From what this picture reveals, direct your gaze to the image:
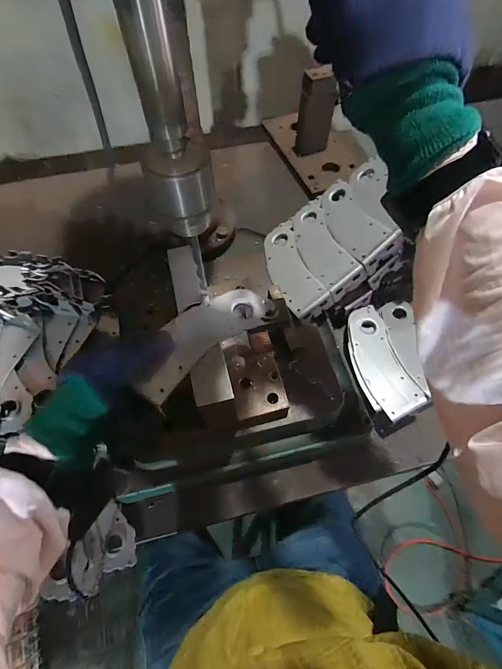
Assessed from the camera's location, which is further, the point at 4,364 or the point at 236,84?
the point at 236,84

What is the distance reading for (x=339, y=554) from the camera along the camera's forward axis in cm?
53.6

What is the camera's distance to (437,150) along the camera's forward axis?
21.0 centimetres

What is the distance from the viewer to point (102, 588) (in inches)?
37.48

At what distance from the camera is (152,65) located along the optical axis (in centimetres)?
19.7

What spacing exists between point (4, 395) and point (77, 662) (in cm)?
98.8

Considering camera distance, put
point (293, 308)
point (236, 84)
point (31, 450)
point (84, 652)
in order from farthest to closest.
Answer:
point (236, 84), point (84, 652), point (293, 308), point (31, 450)

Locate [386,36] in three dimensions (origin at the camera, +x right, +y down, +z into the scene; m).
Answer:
(0.078, -0.171, 0.198)

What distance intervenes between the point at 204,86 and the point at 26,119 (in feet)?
1.929

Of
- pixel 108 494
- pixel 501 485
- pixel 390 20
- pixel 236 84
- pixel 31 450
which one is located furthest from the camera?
pixel 236 84

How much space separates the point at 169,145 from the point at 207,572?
0.638 metres

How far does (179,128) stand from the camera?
0.757 feet

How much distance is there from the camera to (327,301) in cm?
53.2

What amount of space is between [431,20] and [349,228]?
35.0cm

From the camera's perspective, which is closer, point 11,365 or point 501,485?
point 501,485

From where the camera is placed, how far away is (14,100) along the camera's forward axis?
41.56 inches

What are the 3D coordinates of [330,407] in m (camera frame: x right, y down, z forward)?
(0.111, 0.104, 0.470)

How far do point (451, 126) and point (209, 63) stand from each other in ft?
3.733

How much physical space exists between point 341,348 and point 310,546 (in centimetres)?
33.6

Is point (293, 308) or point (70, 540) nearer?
point (70, 540)

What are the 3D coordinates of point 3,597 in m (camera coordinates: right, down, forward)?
(-0.178, 0.190, 0.235)

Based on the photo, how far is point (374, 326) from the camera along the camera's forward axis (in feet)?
1.804

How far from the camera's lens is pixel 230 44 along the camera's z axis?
3.350 ft
